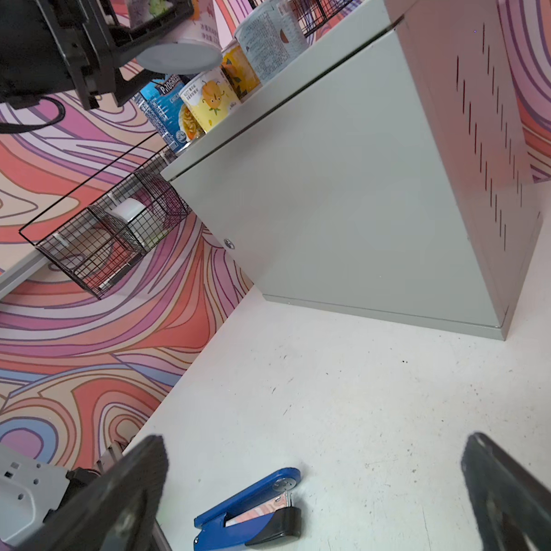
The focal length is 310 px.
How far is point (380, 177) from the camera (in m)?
0.305
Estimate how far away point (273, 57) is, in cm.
35.9
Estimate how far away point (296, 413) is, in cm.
46.5
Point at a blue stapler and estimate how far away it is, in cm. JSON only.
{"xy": [272, 526], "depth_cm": 33.8}
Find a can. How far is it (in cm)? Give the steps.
Pixel: (269, 35)
Edge pixels: (244, 53), (297, 22)
Apparent span = sqrt((297 - 244)^2 + (53 - 22)^2) = 61 px
Physical span ≈ 7.0 cm
Distance = focal length * physical span / apparent span = 310 * 7.0 / 61 = 35.6 cm
